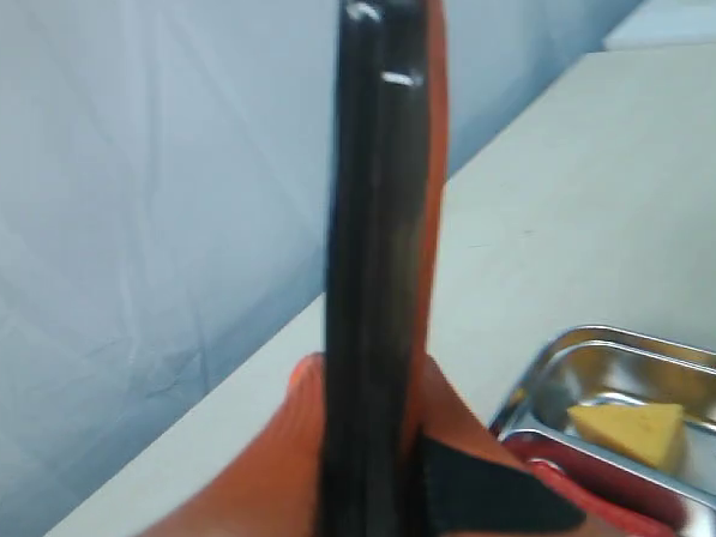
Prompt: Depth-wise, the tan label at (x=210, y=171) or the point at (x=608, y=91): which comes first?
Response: I don't see a tan label.

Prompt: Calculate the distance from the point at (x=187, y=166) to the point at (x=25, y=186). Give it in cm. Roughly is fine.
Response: 16 centimetres

